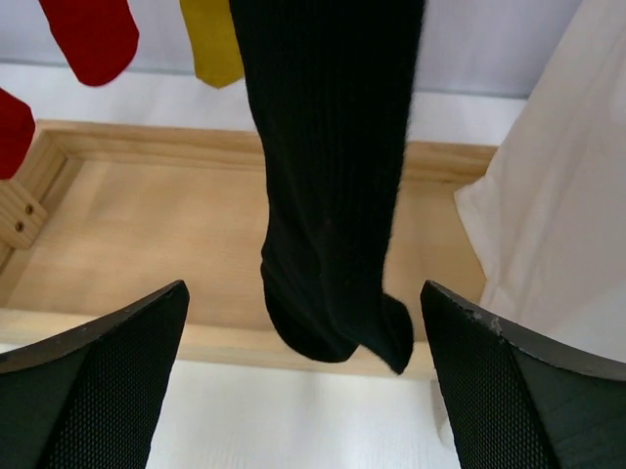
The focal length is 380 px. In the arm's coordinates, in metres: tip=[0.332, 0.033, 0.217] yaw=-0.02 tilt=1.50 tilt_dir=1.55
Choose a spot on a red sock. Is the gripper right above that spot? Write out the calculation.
Red sock: at (74, 21)
Going straight down, the gripper lands at: (306, 406)
Error right in the image ≈ -0.197 m
Error up in the image ≈ 0.267 m
Image right, in the arm's axes = (cos(yaw), sin(yaw)) = (cos(-0.02), sin(-0.02)) = (1.000, -0.020)
Image up, in the arm's axes = (-sin(yaw), cos(yaw)) = (0.020, 1.000)
Move = error right · image right + error up · image up = -0.197 · (1.000, -0.020) + 0.267 · (0.020, 1.000) = (-0.192, 0.271) m
Target = tip + move = (0.332, 0.033) + (-0.192, 0.271) = (0.140, 0.304) m
Distance to move = √((-0.192)² + 0.271²) = 0.332 m
Lined up (within 0.02 m)? 0.332 ≥ 0.02, so no
